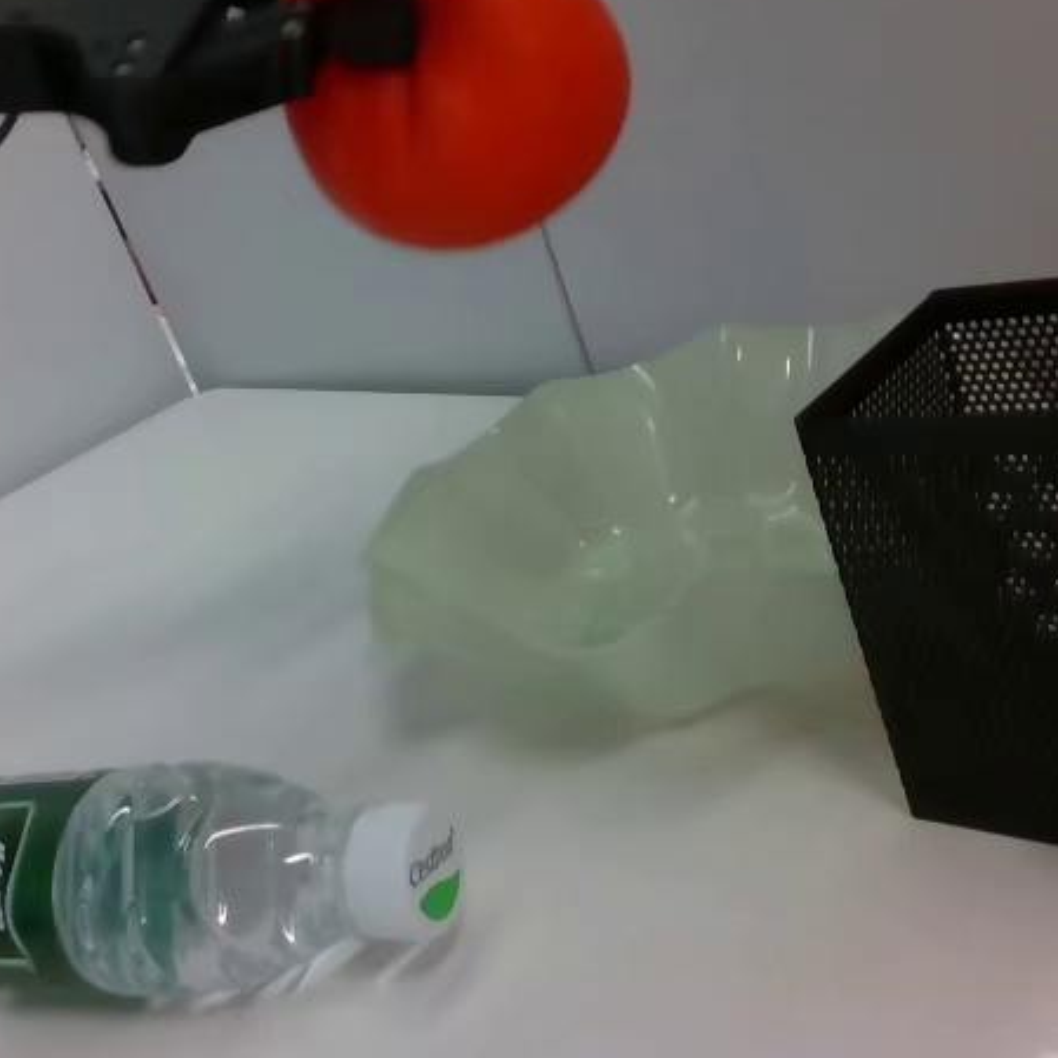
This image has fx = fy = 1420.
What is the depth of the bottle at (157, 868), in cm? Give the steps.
Physical span ~ 5.8 cm
Endpoints: (157, 766), (157, 997)
Apparent span = 997 - 766 = 231 px
Depth = focal length * physical span / apparent span = 1420 * 5.8 / 231 = 35.7 cm
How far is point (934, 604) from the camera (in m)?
0.311
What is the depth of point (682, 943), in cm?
33.8
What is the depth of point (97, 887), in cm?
36.3
